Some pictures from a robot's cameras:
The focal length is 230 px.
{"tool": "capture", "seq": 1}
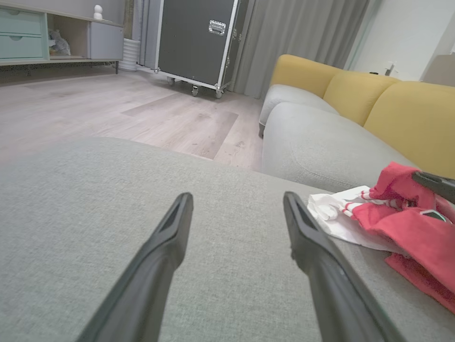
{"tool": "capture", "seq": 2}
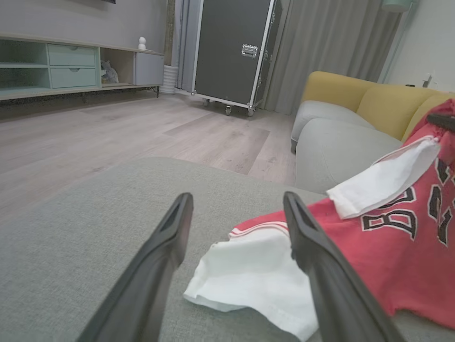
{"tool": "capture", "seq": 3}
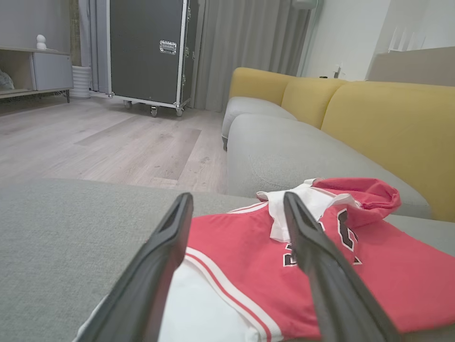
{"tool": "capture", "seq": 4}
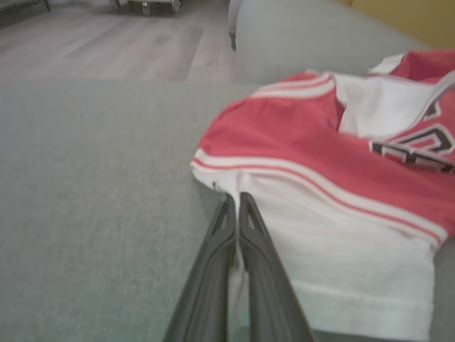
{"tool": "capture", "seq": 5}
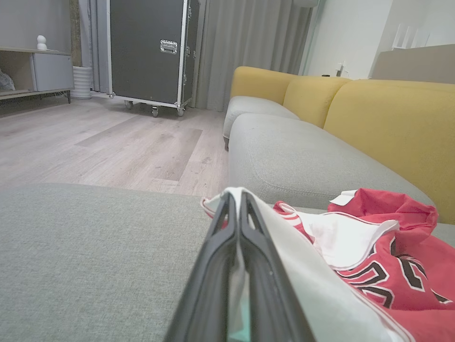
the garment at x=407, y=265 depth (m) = 0.20
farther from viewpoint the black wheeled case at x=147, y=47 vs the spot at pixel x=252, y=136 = black wheeled case at x=147, y=47
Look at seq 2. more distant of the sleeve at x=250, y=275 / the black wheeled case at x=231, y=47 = black wheeled case
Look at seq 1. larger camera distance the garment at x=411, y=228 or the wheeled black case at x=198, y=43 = wheeled black case
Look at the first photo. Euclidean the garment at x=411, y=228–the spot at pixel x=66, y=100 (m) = 1.90
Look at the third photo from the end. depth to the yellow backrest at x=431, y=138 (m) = 0.72
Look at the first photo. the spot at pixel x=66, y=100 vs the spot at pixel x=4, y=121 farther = spot at pixel x=66, y=100
